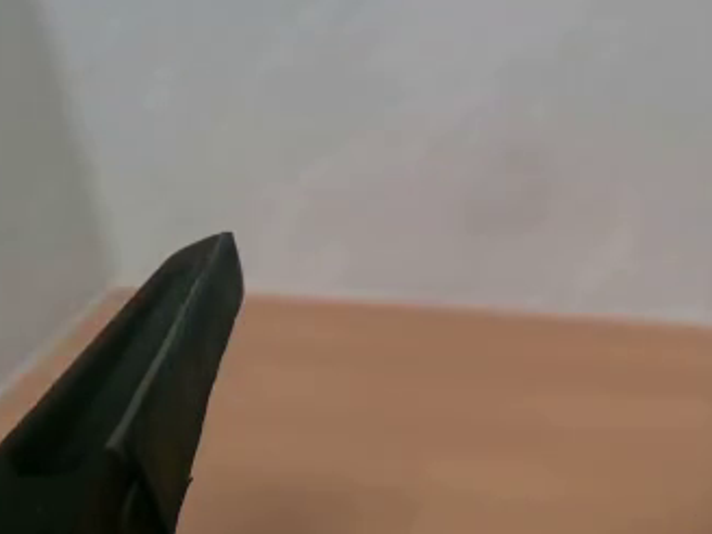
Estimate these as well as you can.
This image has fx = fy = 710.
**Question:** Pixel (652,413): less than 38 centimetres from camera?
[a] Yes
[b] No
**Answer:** b

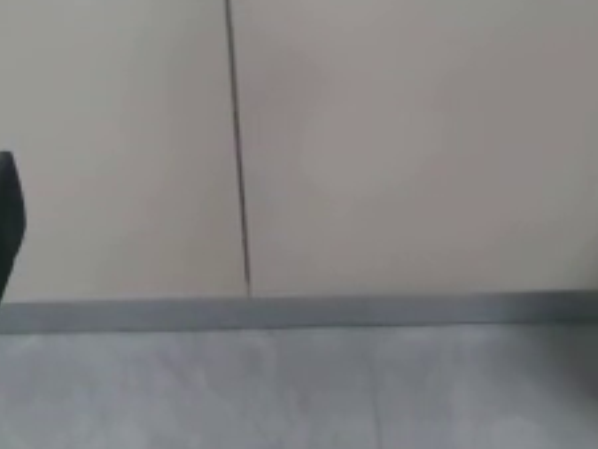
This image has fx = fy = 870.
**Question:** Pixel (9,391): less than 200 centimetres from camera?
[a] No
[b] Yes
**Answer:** b

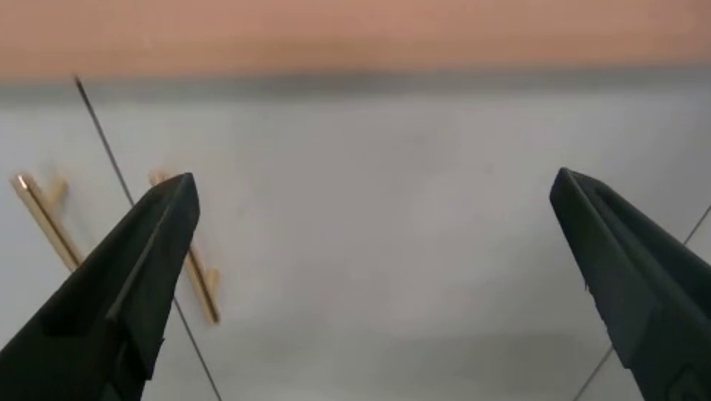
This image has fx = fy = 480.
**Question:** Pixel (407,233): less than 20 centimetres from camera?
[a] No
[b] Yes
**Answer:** a

